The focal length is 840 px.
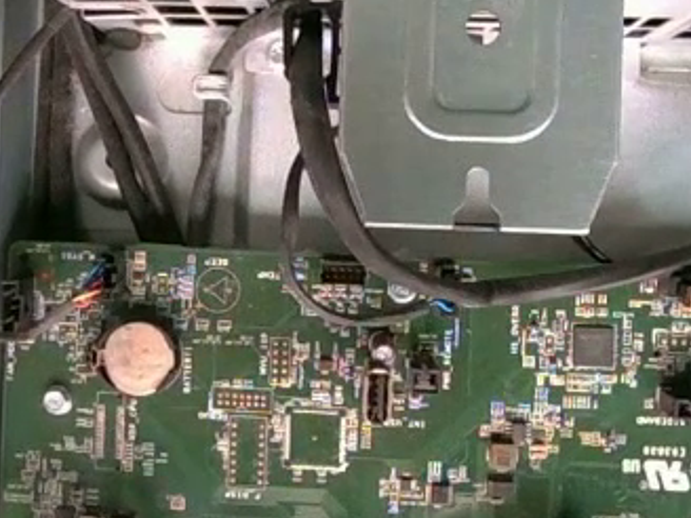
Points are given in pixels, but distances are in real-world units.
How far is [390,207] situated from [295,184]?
0.298 ft

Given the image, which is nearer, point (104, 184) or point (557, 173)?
point (557, 173)

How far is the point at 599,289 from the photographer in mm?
222

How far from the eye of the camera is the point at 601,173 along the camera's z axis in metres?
0.15

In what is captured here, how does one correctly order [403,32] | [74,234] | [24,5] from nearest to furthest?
[403,32] < [24,5] < [74,234]

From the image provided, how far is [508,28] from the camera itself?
0.14 m

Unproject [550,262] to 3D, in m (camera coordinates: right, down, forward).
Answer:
(0.056, 0.001, 0.231)

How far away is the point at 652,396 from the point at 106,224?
162mm

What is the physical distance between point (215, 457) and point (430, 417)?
0.198 feet

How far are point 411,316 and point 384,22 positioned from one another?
0.10 meters

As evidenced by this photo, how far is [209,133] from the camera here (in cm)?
24.2

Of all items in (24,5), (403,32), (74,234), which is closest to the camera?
(403,32)

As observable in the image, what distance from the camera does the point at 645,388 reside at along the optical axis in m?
0.23

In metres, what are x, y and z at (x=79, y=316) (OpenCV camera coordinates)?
(-0.075, 0.016, 0.232)

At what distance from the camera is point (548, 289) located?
221 millimetres

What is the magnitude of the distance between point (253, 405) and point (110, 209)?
0.07m

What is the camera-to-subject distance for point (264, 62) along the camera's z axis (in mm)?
239

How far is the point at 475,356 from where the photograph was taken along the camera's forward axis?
23.1cm

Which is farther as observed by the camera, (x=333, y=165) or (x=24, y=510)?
(x=24, y=510)

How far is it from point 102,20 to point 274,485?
0.450 feet

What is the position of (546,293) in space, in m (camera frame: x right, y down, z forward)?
(0.052, 0.009, 0.221)

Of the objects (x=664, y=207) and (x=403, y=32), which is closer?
(x=403, y=32)

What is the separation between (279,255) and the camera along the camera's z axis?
23.0 centimetres
